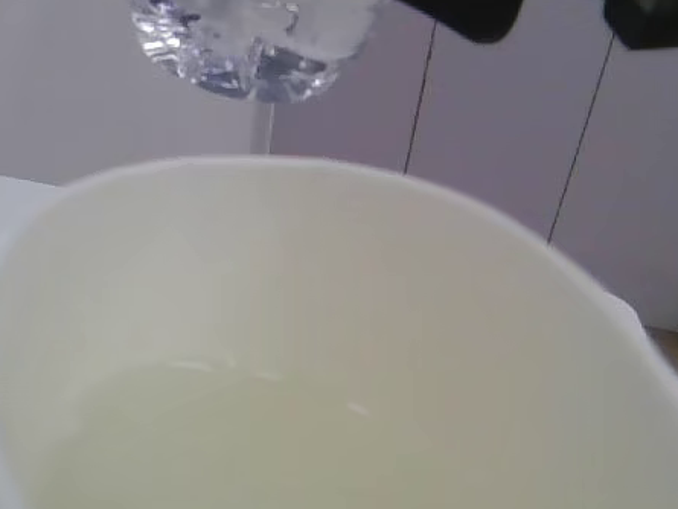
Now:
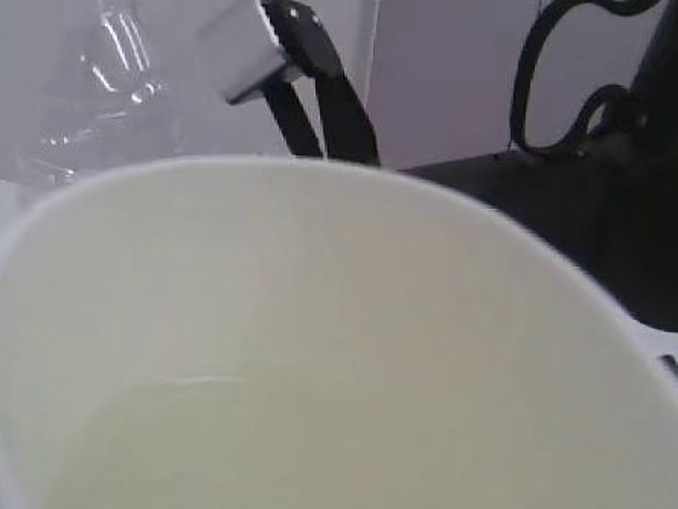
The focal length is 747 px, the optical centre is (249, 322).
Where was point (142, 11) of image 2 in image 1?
out of view
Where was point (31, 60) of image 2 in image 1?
out of view
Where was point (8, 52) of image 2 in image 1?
out of view
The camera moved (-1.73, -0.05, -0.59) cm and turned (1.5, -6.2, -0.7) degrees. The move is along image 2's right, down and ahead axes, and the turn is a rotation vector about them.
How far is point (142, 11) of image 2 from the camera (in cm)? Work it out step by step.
Same point in image 1: out of view, so can't triangulate
Estimated depth ≈ 72.5 cm
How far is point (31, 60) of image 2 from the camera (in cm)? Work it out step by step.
Same point in image 1: out of view, so can't triangulate
Estimated depth ≈ 61.1 cm
